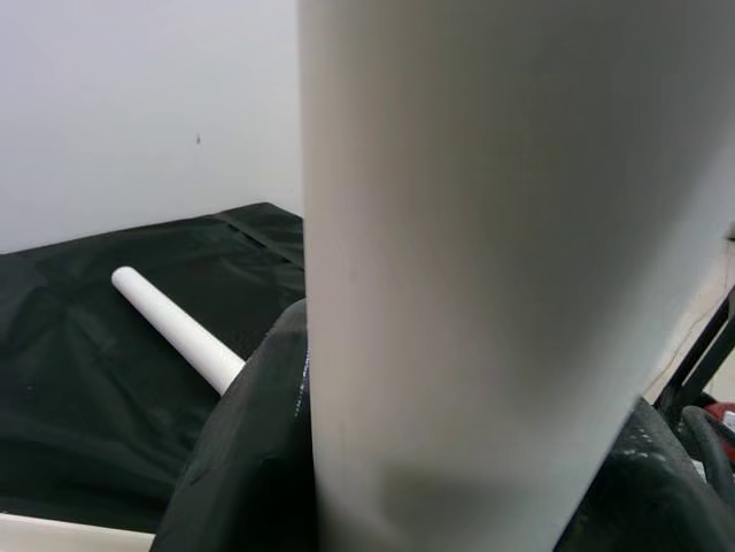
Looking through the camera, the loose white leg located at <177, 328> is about 416 mm away.
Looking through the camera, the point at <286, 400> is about 61 mm away.
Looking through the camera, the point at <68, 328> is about 415 mm away.
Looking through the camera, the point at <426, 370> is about 55 mm away.
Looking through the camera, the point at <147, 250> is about 557 mm away.
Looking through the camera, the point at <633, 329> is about 52 mm away.
